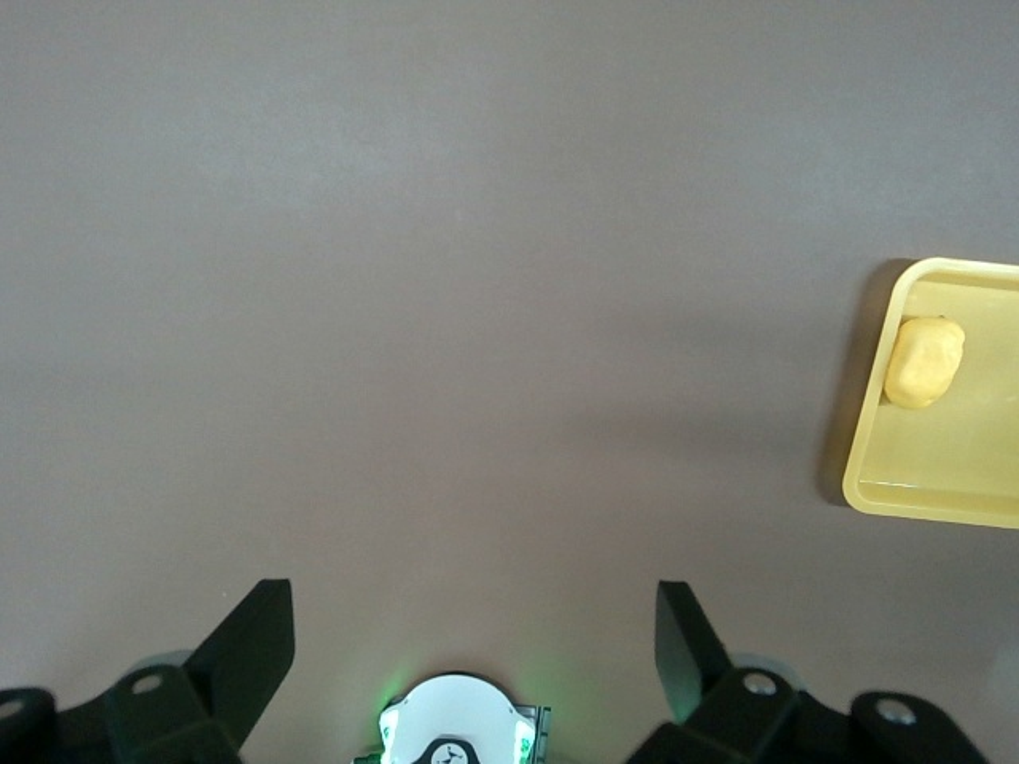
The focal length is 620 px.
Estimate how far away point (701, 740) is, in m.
0.085
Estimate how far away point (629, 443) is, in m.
0.653
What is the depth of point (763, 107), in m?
0.563
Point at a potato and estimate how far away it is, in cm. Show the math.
Pixel: (925, 358)
Endpoints: (911, 407), (938, 317)
Span in pixels = sqrt((938 - 911)^2 + (407 - 317)^2) = 94 px
Actual span: about 8.9 cm
Distance = focal length * actual span / span in pixels = 620 * 8.9 / 94 = 58.7 cm
